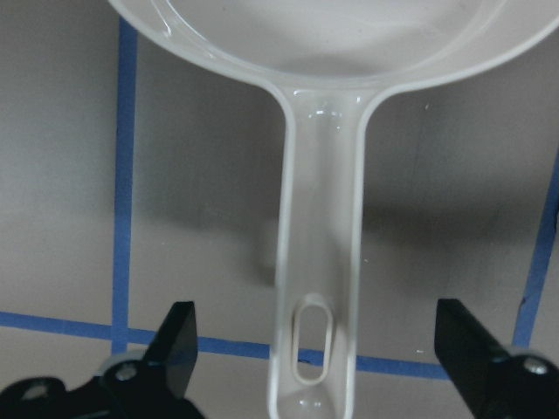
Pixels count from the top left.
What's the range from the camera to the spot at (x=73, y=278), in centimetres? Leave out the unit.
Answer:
23.9
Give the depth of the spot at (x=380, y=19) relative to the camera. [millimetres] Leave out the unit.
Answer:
204
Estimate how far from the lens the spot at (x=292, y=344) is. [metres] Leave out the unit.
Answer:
0.151
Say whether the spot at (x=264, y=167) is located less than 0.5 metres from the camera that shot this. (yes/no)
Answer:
Yes
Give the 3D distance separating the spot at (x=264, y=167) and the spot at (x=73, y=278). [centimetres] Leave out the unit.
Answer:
13.0
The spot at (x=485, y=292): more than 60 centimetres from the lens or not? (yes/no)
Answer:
No
